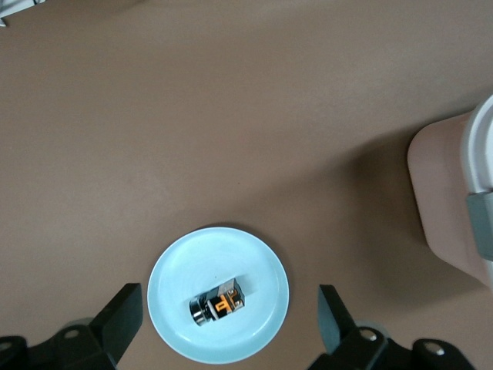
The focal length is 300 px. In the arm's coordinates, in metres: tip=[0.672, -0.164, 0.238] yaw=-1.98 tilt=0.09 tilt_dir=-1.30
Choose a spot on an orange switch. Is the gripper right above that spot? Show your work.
Orange switch: pixel (218, 302)
Spot straight below the gripper: (229, 231)
Error right in the image ≈ -0.017 m
Error up in the image ≈ -0.087 m
Image right, in the arm's axes = (cos(yaw), sin(yaw)) = (cos(-1.98), sin(-1.98)) = (-0.398, -0.917)
Image up, in the arm's axes = (-sin(yaw), cos(yaw)) = (0.917, -0.398)
Move = error right × image right + error up × image up = -0.017 × (-0.398, -0.917) + (-0.087) × (0.917, -0.398) = (-0.073, 0.050) m
Goal = tip + move = (0.672, -0.164) + (-0.073, 0.050) = (0.599, -0.114) m
Length of the move = √((-0.073)² + 0.050²) = 0.088 m
Lined up (within 0.02 m)? 0.088 ≥ 0.02, so no
